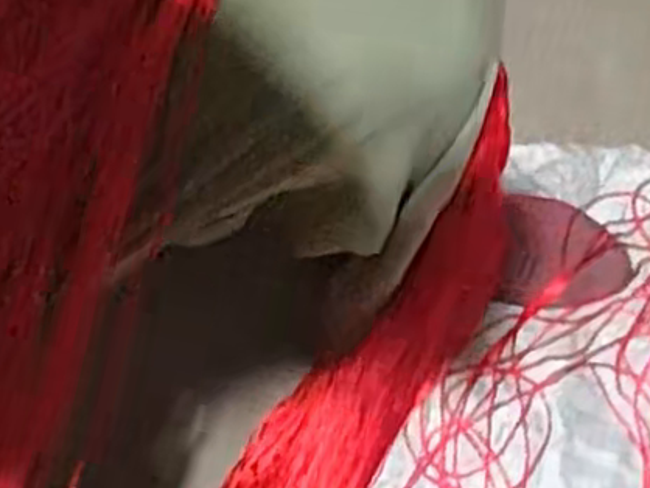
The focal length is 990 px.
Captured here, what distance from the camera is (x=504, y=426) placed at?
2.635 ft

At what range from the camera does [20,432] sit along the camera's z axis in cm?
39.7

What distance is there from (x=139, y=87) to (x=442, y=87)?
121 mm

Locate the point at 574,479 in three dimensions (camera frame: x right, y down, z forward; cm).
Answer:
(19.3, 18.3, 79.8)

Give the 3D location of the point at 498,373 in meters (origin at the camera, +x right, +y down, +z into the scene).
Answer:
(0.137, 0.103, 0.811)

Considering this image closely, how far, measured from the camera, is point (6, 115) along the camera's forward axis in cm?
37.2

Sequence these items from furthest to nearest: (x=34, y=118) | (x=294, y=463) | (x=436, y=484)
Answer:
(x=436, y=484)
(x=294, y=463)
(x=34, y=118)

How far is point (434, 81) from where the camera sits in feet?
1.307

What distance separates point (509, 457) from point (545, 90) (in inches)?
13.15

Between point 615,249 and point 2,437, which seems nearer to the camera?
point 2,437

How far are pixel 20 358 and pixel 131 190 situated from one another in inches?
3.28

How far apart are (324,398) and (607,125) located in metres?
0.418

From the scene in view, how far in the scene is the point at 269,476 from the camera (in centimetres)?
68.4

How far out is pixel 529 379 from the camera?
0.812m

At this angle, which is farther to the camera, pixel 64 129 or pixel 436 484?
pixel 436 484

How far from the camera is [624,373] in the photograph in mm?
826

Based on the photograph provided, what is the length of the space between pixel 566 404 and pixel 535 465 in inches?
2.21

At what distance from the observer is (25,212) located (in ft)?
1.266

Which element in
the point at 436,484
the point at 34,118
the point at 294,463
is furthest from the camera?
the point at 436,484

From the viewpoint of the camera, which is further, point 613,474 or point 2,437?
point 613,474

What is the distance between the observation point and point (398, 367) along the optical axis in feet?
2.141

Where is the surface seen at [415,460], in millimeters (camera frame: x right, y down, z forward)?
(70, 171, 797)

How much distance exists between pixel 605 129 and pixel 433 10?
0.573 metres
